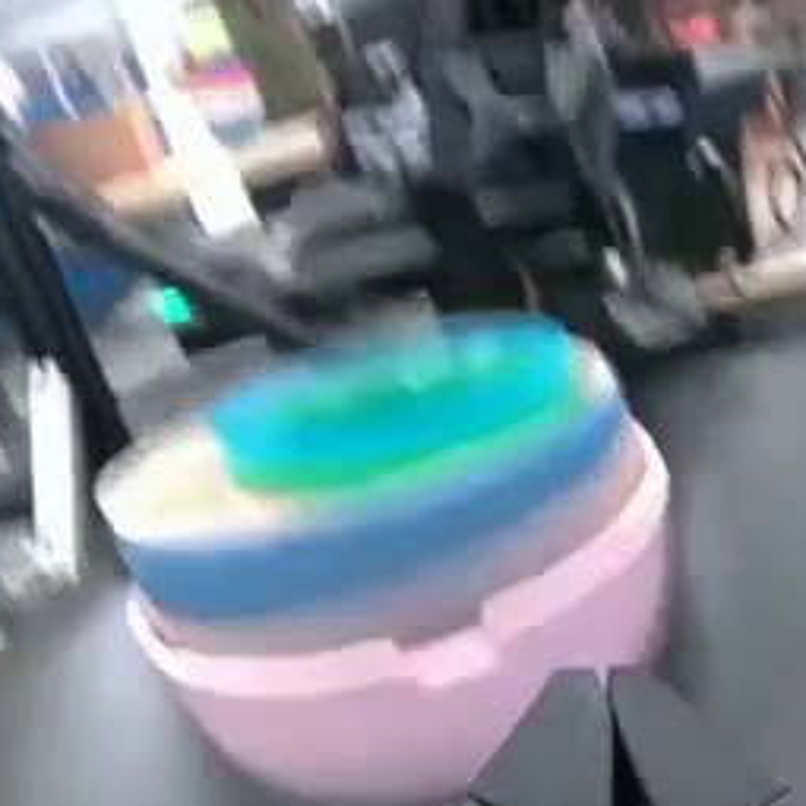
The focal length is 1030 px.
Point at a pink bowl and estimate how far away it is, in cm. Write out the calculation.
Position in the image: (365, 725)
Endpoints: (207, 732), (665, 579)
Apparent size = sqrt((665 - 207)**2 + (732 - 579)**2) = 483 px
True size ~ 14.8 cm
Distance from the camera = focal length * true size / apparent size = 1030 * 14.8 / 483 = 31.6 cm
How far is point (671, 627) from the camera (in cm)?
39.9
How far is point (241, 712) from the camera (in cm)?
29.2
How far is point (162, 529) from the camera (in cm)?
28.7
